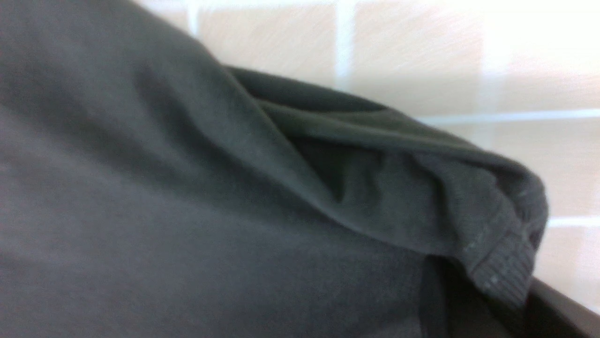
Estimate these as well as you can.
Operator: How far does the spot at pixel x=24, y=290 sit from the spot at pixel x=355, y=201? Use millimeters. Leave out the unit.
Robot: 125
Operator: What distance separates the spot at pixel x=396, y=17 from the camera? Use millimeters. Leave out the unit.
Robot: 139
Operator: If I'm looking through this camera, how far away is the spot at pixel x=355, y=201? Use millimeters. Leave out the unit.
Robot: 128
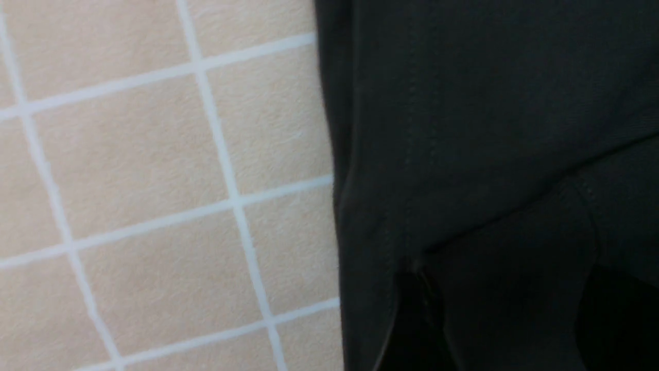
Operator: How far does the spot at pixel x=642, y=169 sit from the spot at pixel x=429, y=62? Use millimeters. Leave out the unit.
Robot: 69
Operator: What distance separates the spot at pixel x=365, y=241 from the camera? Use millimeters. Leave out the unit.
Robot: 135
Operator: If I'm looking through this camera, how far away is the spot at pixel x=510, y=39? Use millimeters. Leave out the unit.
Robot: 124
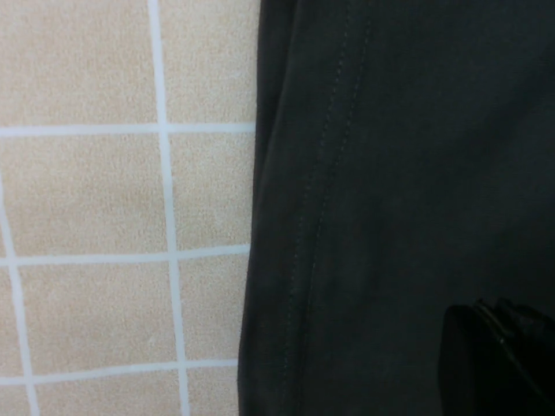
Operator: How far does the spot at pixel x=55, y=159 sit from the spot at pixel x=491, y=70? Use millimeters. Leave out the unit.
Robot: 129
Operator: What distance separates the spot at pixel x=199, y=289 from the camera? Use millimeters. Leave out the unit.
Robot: 168
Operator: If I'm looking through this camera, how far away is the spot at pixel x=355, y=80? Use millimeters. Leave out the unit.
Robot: 151
